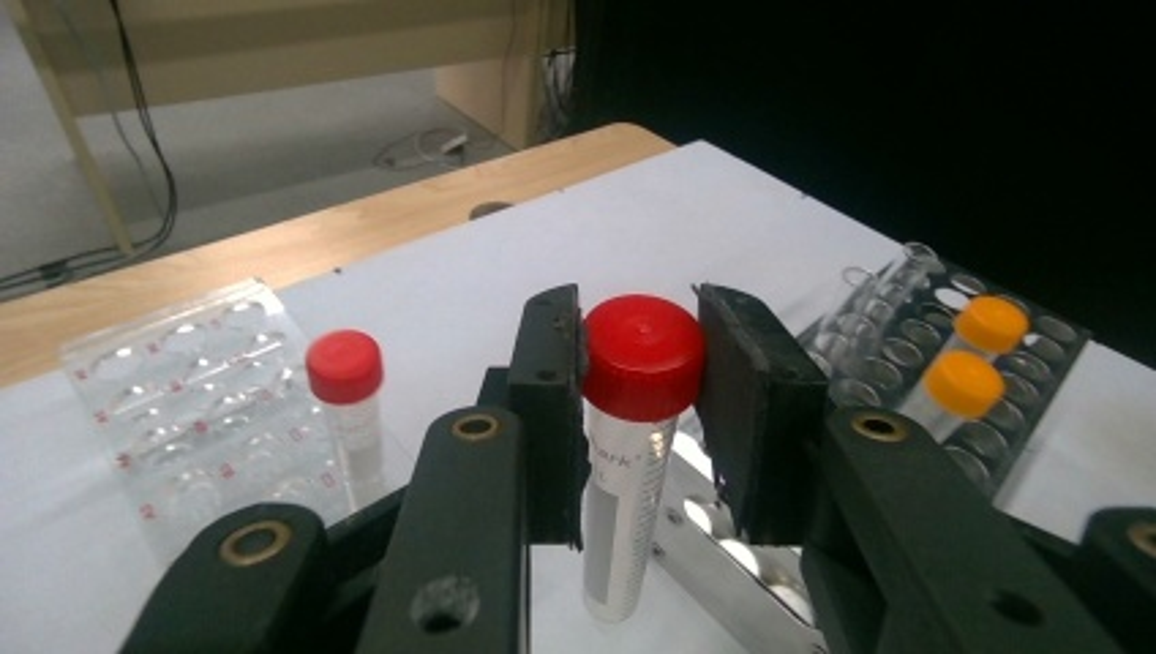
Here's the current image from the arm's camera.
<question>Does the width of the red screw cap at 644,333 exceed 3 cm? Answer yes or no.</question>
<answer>no</answer>
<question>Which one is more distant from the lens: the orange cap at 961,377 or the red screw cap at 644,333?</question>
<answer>The orange cap is more distant.</answer>
